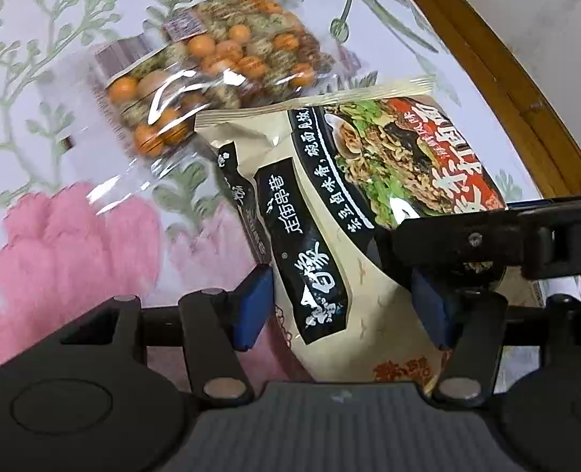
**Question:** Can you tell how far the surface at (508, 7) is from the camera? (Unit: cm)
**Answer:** 112.5 cm

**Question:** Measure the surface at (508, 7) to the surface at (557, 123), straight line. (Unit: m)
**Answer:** 0.471 m

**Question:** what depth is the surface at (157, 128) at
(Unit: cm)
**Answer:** 19.1 cm

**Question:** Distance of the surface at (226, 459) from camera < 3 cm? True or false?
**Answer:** False

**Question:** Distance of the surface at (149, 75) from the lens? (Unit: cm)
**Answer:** 19.1 cm

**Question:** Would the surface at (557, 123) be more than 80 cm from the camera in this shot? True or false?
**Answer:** True

